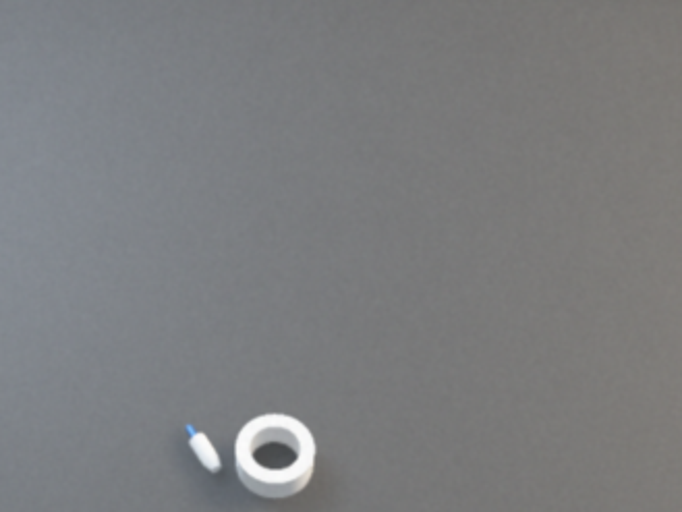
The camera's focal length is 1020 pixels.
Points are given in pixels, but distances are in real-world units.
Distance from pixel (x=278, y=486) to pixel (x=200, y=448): 5.6 cm
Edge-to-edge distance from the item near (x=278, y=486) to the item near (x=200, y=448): 1.0 cm
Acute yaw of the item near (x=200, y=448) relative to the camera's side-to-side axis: 56 deg
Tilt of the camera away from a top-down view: 42 deg
